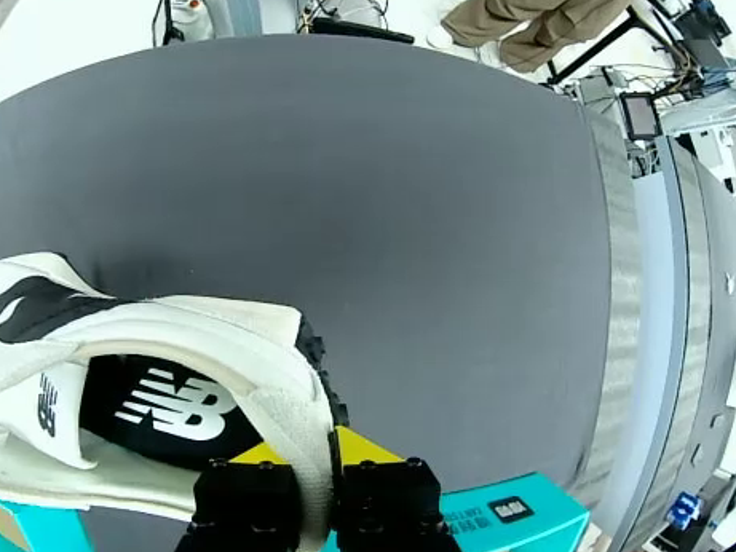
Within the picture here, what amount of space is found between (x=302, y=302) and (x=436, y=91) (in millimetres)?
348

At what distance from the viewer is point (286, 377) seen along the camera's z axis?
0.310 feet

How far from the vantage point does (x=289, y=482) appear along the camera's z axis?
7.4 cm

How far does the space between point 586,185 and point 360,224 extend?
41.2 cm

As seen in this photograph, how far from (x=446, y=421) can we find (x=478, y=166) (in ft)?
1.125

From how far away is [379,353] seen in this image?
1.287 ft

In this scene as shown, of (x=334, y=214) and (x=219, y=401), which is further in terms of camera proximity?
(x=334, y=214)

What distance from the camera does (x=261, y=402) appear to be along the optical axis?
86mm

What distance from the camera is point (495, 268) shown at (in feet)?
1.408

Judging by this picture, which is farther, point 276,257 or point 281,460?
point 276,257

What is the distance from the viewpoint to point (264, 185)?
14.72 inches

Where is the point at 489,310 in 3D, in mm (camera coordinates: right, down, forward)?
(161, 43, 425)

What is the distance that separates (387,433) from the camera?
391 millimetres

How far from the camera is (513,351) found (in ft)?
1.413

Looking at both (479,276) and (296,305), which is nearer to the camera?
(296,305)

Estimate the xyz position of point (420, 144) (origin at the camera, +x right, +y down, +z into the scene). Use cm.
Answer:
(7.3, -17.2, 41.6)

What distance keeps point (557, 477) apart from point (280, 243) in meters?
0.598
